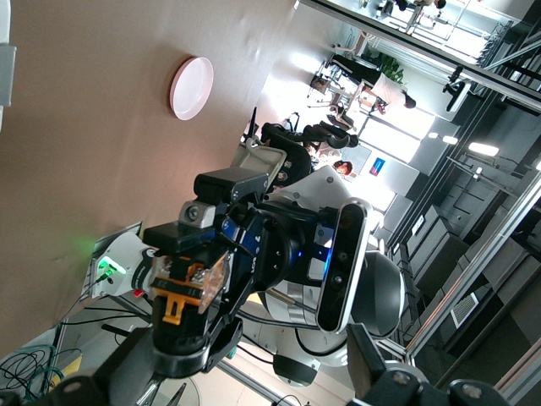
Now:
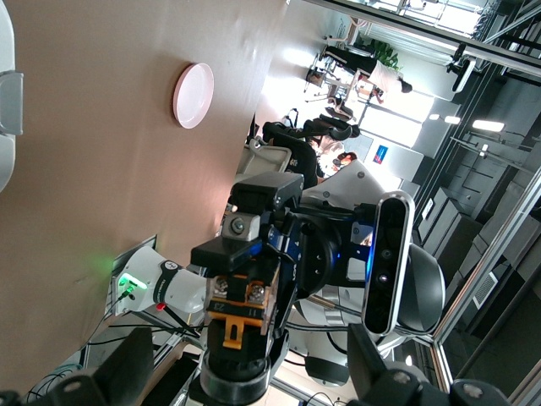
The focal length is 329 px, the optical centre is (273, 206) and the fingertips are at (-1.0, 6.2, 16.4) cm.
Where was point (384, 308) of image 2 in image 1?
[336, 307]
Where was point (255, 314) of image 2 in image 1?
[194, 294]
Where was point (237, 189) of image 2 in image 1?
[198, 180]
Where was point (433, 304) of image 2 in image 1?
[390, 311]
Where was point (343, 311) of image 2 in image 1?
[305, 310]
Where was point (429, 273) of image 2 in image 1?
[390, 280]
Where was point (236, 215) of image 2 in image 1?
[193, 203]
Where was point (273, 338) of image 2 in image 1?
[222, 323]
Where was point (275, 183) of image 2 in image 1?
[236, 177]
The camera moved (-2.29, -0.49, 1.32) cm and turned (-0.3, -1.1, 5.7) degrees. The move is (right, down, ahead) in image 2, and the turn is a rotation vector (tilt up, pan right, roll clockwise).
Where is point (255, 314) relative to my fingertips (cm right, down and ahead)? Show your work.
Same point in image 1: (194, 294)
Lens distortion: small
Corrected for the turn = (194, 294) rotated by (0.3, 1.1, -5.7) degrees = (210, 299)
Parallax in x = 210 − 255 = -45 px
Pixels from centre = 210 − 273 = -63 px
Depth = (focal length × move right − pixels from centre × move ahead) ÷ parallax = (329 × (-2.29) − (-63) × 1.32) ÷ (-45) = (-753.41 − (-83.16)) ÷ (-45) = -670.25 ÷ (-45) = 14.9 cm
Right of the camera = (x − centre x) × depth ÷ focal length = (255 − 273) × 14.9 ÷ 329 = -0.8 cm
Down from the camera = (y − centre y) × depth ÷ focal length = (314 − 206) × 14.9 ÷ 329 = 4.9 cm
Offset = (right, down, depth) − fingertips = (-0.8, 4.9, 14.9) − (-1.0, 6.2, 16.4) = (0.2, -1.3, -1.5) cm
Between the fingers? maybe
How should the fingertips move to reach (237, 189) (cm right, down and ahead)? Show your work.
Same point in image 1: (198, 180)
Lens distortion: small
Corrected for the turn = (198, 180) rotated by (0.3, 1.1, -5.7) degrees = (202, 186)
Parallax in x = 202 − 237 = -35 px
Pixels from centre = 202 − 273 = -71 px
Depth = (focal length × move right − pixels from centre × move ahead) ÷ parallax = (329 × (-2.29) − (-71) × 1.32) ÷ (-35) = (-753.41 − (-93.72)) ÷ (-35) = -659.69 ÷ (-35) = 18.8 cm
Right of the camera = (x − centre x) × depth ÷ focal length = (237 − 273) × 18.8 ÷ 329 = -2.1 cm
Down from the camera = (y − centre y) × depth ÷ focal length = (189 − 206) × 18.8 ÷ 329 = -1.0 cm
Offset = (right, down, depth) − fingertips = (-2.1, -1.0, 18.8) − (-1.0, 6.2, 16.4) = (-1.1, -7.2, 2.4) cm
Between the fingers? no
